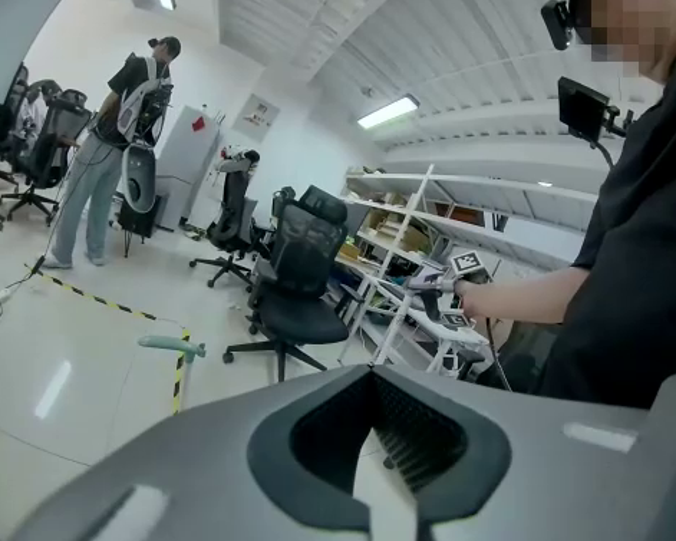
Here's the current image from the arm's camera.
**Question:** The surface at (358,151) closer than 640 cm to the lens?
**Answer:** yes

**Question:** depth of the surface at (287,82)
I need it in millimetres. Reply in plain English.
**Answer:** The surface at (287,82) sits 2635 mm from the camera.

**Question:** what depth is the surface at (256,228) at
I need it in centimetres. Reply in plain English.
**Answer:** The surface at (256,228) sits 200.1 cm from the camera.

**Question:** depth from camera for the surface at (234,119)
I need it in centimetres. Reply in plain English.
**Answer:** The depth of the surface at (234,119) is 257.6 cm.

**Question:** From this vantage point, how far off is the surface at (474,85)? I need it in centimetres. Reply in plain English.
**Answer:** The estimated depth of the surface at (474,85) from the camera is 151.2 cm.

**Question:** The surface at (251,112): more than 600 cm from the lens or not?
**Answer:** no

